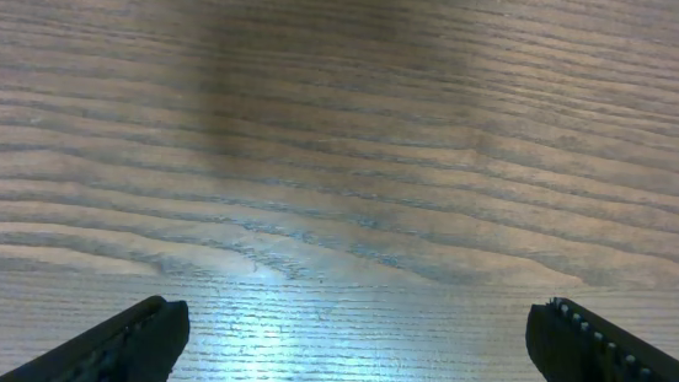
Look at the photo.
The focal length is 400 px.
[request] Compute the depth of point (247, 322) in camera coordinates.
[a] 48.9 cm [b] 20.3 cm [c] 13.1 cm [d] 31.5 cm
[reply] b
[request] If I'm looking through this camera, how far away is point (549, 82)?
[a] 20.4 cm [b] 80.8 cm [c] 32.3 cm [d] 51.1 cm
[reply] a
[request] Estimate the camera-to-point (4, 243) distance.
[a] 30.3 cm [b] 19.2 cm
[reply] b
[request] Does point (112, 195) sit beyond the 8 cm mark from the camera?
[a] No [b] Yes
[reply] b
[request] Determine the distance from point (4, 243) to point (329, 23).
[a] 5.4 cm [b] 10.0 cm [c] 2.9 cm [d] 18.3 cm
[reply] d
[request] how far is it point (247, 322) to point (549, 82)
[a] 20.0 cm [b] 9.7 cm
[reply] a
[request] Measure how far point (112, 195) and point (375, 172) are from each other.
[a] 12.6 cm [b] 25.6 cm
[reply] a
